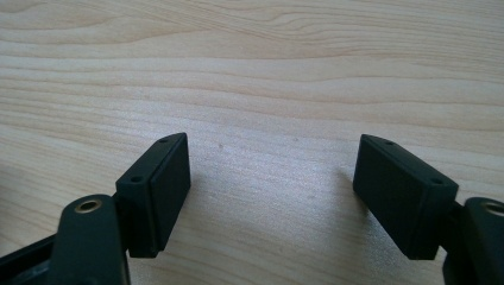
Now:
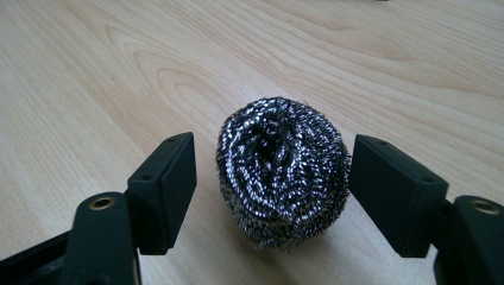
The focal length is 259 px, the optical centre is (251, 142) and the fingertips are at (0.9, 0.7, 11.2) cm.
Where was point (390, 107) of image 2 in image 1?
[81, 81]
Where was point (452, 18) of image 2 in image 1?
out of view
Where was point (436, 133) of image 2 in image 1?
[132, 91]
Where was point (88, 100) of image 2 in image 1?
out of view
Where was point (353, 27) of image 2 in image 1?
[42, 2]
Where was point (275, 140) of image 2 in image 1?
out of view
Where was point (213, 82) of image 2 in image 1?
out of view
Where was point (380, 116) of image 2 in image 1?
[69, 96]
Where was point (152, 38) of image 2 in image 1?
out of view
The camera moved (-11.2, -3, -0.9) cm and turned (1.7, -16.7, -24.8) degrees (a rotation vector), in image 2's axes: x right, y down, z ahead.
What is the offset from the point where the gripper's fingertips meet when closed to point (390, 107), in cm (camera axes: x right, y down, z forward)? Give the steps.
Match in image 1: (81, 81)
Lens distortion: small
With the camera's turn undone = (81, 81) rotated by (-1.7, 16.7, 24.8) degrees = (206, 53)
Parallax in x = 206 - 390 = -184 px
Pixels from centre = 206 - 251 = -45 px
Depth = (focal length · move right - pixels from centre · move ahead) / parallax = (259 · (-11.2) - (-45) · (-0.9)) / (-184) = (-2900.8 - 40.5) / (-184) = -2941.3 / (-184) = 16.0 cm
Right of the camera = (x - centre x) · depth / focal length = (390 - 251) · 16.0 / 259 = 8.6 cm
Down from the camera = (y - centre y) · depth / focal length = (107 - 142) · 16.0 / 259 = -2.2 cm
From the fingertips = (right, down, depth) - fingertips = (8.6, -2.2, 16.0) - (0.9, 0.7, 11.2) = (7.7, -2.9, 4.8) cm
Would the fingertips close on that exact spot? no
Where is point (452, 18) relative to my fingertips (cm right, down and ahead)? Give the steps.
Match in image 1: out of view, so can't triangulate
Estimated depth ≈ 20.0 cm
Right of the camera = (x - centre x) · depth / focal length = (452 - 251) · 20.0 / 259 = 15.5 cm
Down from the camera = (y - centre y) · depth / focal length = (18 - 142) · 20.0 / 259 = -9.6 cm
From the fingertips = (right, down, depth) - fingertips = (15.5, -9.6, 20.0) - (0.9, 0.7, 11.2) = (14.6, -10.3, 8.8) cm
Would the fingertips close on that exact spot? no
